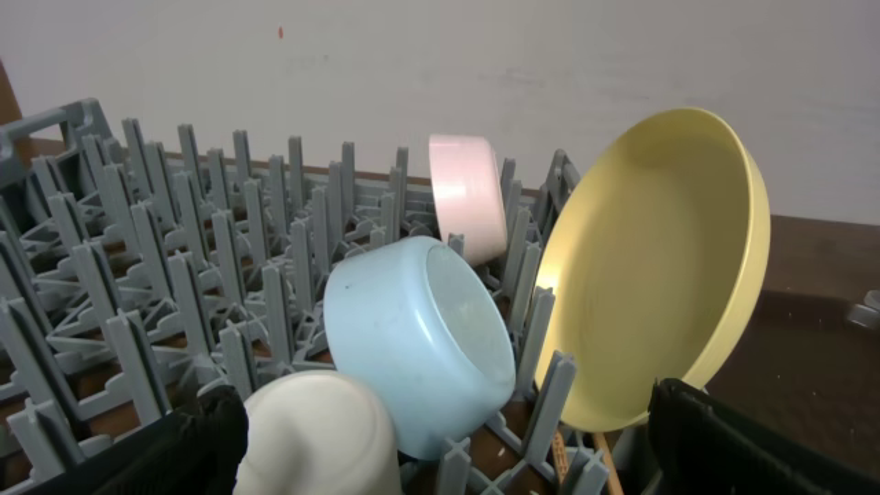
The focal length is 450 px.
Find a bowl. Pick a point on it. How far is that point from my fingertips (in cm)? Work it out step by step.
Where the fingertips would meet: pixel (439, 406), depth ≈ 9.5 cm
Bowl: pixel (655, 260), depth ≈ 25.4 cm
Forward = object depth − fingertip depth = 25.4 − 9.5 = 15.9 cm
Right of the fingertips ≈ 12.2 cm
Down from the fingertips ≈ -2.7 cm
Total distance = √(forward² + right² + down²) = √(15.9² + 12.2² + (-2.7)²) = 20.2 cm
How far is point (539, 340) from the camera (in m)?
0.274
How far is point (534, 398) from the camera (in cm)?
29.9
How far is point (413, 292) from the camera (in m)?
0.200
